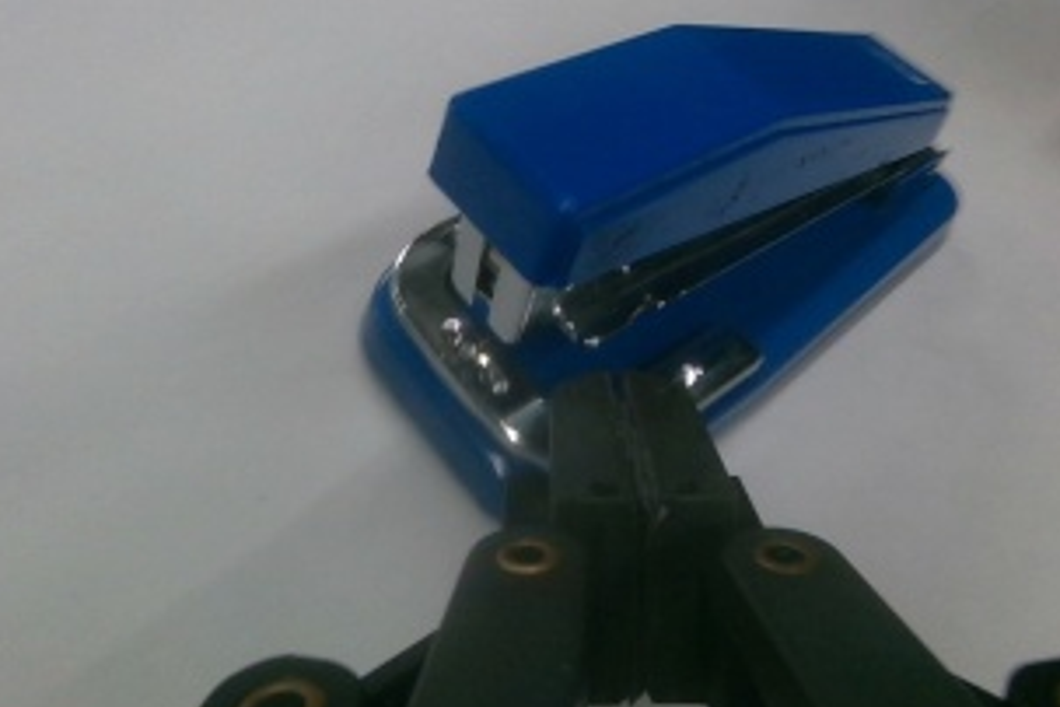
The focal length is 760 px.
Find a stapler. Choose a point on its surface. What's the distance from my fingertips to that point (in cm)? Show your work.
Where the fingertips would meet: pixel (603, 439), depth ≈ 11.4 cm
Stapler: pixel (690, 180), depth ≈ 10.1 cm
Ahead = object depth - fingertip depth = 10.1 - 11.4 = -1.3 cm
Right of the fingertips ≈ 1.1 cm
Down from the fingertips ≈ -3.5 cm
Straight-line distance = √(ahead² + right² + down²) = √((-1.3)² + 1.1² + (-3.5)²) = 3.9 cm
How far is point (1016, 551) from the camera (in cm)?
13.1
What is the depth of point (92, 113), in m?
0.161
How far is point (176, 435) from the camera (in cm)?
12.2
